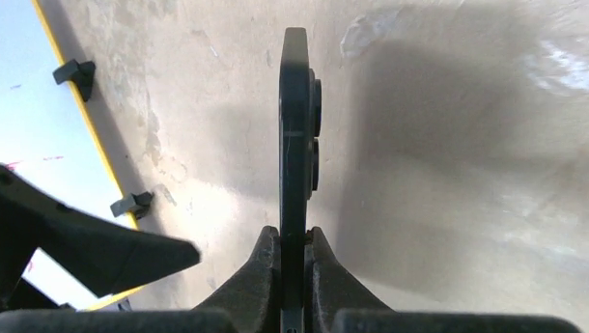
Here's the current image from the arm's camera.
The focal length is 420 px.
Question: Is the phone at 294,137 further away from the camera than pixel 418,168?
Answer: No.

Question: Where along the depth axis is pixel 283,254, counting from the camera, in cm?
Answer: About 11.2 centimeters.

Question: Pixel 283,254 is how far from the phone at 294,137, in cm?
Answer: approx 3.2 centimeters

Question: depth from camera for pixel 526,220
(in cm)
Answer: Roughly 14.4 centimeters from the viewpoint.

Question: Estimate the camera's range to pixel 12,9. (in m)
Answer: Maybe 0.454 meters.

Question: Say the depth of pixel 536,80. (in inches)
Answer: Looks like 5.1 inches.

